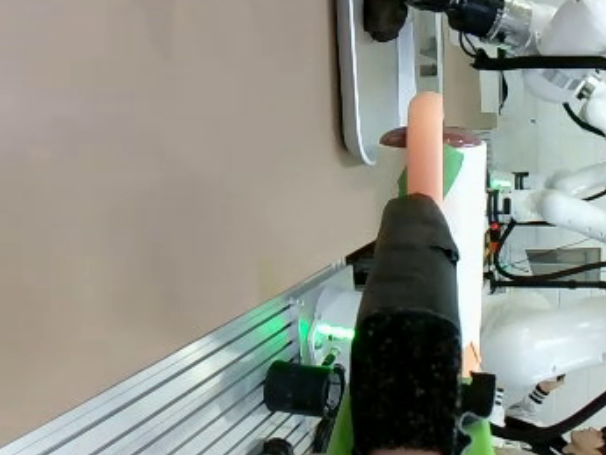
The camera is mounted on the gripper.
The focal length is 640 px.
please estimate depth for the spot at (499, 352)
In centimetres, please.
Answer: 89.9cm
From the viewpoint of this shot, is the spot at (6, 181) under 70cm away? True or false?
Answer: true
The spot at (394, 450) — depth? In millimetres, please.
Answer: 102mm
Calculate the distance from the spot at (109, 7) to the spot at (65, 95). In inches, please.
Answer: 3.0in
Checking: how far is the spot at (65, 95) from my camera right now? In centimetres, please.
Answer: 39.1cm
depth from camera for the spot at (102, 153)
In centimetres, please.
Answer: 42.5cm
